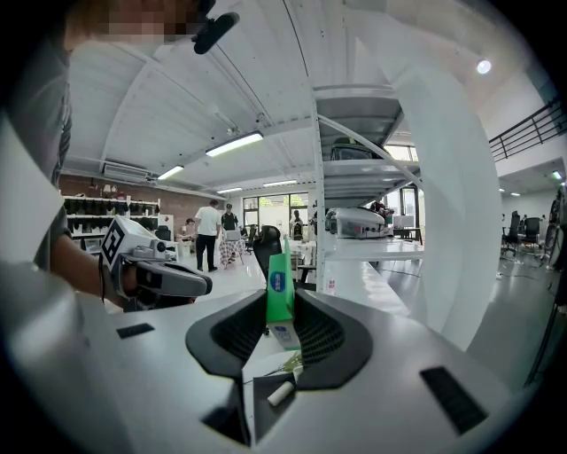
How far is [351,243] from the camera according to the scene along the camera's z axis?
80.9 cm

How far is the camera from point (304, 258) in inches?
89.99

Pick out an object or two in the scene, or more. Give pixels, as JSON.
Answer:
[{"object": "small white stick", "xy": [280, 392]}]

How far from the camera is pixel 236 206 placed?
4860mm

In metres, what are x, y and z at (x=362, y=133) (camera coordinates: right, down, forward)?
(0.623, -0.725, 0.844)

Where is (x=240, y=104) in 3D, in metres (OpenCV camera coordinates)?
(-0.634, -1.783, 1.521)

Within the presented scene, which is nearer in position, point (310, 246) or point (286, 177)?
point (310, 246)

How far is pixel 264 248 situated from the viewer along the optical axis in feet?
4.22

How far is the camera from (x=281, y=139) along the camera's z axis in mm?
2576

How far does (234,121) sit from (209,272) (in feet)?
10.95

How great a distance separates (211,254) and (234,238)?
2.552ft

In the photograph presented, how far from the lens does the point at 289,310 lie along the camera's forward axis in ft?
0.27

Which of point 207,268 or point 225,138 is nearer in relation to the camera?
point 225,138

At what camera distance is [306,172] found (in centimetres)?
399.7

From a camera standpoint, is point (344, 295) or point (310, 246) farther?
point (310, 246)

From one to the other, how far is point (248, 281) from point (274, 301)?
9.575 feet

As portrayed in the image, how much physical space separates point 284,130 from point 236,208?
350.8 cm

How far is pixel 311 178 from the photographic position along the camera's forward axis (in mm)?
4531
